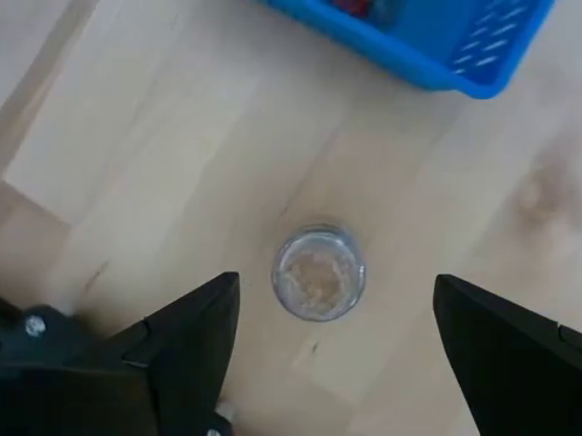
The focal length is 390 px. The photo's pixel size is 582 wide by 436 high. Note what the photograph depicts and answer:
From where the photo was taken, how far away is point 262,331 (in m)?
0.22

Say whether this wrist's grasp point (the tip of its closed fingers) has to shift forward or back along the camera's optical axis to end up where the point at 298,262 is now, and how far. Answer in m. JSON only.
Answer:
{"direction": "forward", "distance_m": 0.047}

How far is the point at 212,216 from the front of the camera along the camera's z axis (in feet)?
0.70

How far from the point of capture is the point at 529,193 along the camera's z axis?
20.2 cm

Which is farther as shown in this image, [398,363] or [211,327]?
[398,363]

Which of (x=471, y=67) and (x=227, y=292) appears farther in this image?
(x=471, y=67)

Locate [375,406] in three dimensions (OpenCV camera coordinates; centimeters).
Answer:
(4.7, 10.6, 21.7)

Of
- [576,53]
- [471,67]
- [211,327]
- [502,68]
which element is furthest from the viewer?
[576,53]

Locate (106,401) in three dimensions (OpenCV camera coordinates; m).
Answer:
(-0.022, 0.022, 0.048)

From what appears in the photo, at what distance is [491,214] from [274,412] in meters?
0.16

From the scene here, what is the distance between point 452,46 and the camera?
0.20 m

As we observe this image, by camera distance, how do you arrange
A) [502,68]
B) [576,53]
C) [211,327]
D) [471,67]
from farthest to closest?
[576,53]
[471,67]
[502,68]
[211,327]

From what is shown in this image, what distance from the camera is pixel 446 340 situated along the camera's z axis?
0.317ft

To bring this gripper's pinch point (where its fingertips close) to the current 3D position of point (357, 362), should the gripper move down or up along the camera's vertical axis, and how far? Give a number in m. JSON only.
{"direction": "down", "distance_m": 0.060}

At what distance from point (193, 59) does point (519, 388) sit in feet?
0.66

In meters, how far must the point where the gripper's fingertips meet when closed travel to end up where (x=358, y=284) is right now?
0.05

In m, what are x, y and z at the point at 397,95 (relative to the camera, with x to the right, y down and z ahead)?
(0.055, -0.063, 0.202)

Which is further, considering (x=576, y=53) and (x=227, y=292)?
(x=576, y=53)

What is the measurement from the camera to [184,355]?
0.07 metres

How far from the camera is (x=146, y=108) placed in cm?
21.0

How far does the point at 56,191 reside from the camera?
216mm

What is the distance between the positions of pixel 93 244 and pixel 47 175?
0.147ft

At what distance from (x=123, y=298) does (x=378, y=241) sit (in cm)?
14.5

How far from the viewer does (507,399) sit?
0.239 ft

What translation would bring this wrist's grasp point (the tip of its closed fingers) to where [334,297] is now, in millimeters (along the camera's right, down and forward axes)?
(5, 11, 47)

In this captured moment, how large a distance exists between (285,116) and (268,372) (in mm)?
141

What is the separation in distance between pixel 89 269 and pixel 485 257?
0.711ft
